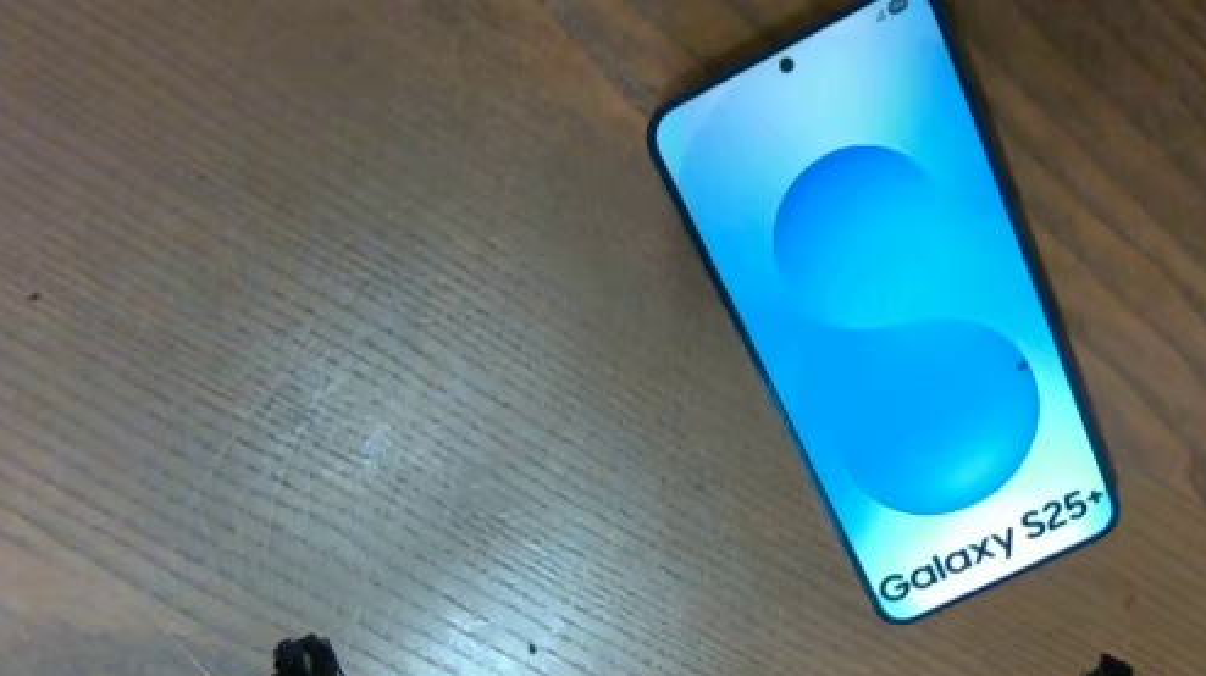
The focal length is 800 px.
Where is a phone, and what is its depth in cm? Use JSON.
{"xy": [828, 157], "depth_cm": 19.0}
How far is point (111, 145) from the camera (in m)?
0.188
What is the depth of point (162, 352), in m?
0.203
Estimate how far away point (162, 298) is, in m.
0.199
